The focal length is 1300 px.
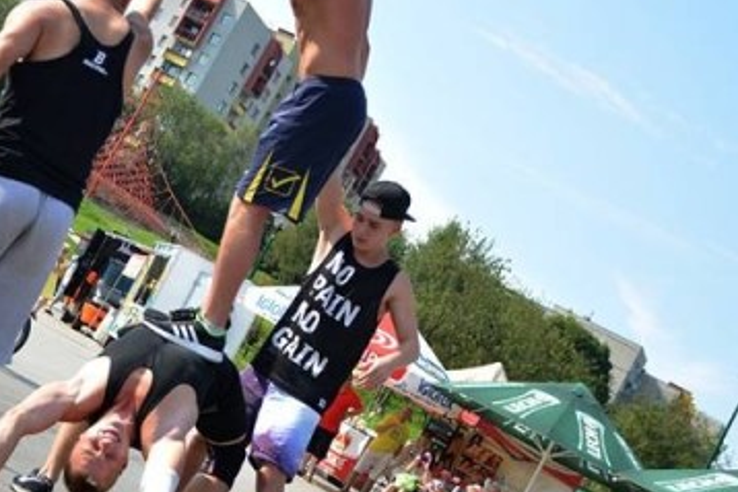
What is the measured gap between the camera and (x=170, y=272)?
2242cm

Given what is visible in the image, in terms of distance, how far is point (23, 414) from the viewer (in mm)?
4780

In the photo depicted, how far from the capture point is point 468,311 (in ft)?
234

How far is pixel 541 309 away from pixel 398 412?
5300cm

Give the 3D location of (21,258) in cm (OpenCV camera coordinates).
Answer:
(-122, 4, 450)

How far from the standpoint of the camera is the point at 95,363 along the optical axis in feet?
16.3

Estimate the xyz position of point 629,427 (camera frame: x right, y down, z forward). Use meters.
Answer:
(14.23, 9.89, 73.31)

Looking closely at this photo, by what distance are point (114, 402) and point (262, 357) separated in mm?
1144

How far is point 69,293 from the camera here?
25.3m

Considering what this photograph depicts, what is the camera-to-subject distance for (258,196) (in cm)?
542

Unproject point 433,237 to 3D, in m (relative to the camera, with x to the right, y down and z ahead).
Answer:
(3.77, -0.51, 76.95)

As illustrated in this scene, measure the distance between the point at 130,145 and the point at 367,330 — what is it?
5130 cm

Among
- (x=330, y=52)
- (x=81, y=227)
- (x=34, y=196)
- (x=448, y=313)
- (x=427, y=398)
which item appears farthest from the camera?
(x=448, y=313)

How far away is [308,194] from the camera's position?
5504 mm

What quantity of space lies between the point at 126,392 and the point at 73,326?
66.3ft

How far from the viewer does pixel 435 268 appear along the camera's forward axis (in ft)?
243

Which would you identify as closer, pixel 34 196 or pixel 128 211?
pixel 34 196

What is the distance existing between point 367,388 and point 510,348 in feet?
215

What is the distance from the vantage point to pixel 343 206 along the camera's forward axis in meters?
6.20

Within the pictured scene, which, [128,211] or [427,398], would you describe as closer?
[427,398]

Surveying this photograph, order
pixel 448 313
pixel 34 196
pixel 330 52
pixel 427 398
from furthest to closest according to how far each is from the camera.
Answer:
pixel 448 313
pixel 427 398
pixel 330 52
pixel 34 196

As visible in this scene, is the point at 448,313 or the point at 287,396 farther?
the point at 448,313

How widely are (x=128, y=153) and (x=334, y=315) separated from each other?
47405mm
